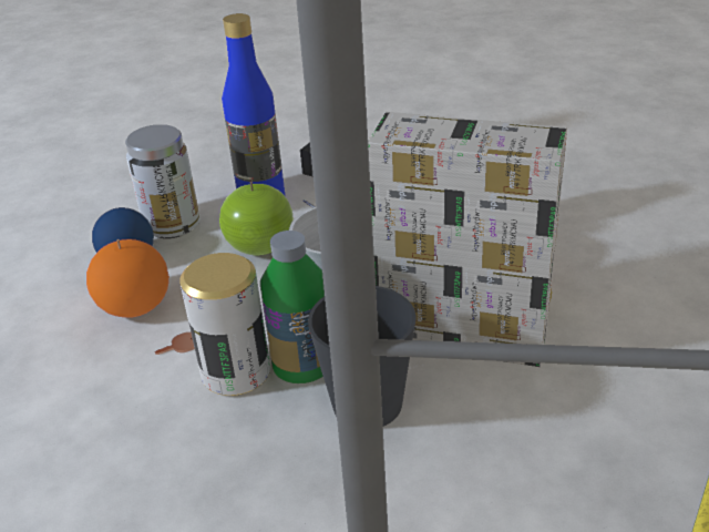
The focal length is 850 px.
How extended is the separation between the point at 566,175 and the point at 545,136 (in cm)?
39.4

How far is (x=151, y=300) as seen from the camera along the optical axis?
34.24 inches

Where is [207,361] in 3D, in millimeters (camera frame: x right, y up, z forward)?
(-132, -86, 771)

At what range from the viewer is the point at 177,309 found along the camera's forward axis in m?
0.903

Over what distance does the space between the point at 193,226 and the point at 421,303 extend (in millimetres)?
345

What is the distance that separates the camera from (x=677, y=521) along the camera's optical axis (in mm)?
654

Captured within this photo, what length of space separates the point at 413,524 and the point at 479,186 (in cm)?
27.8

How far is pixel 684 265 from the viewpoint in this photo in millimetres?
916

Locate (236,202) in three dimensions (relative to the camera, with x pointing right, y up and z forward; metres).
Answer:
(-0.129, 0.070, 0.935)

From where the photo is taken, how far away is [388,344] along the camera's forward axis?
0.358 metres

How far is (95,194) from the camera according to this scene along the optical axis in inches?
43.54

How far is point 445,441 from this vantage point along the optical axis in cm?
73.4

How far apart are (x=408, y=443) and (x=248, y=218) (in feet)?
1.059

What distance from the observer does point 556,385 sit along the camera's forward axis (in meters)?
0.781

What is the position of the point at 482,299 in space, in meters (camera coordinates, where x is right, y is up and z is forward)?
(0.117, -0.031, 0.773)

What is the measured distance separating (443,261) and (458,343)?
0.422 m

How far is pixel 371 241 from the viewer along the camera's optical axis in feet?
1.094
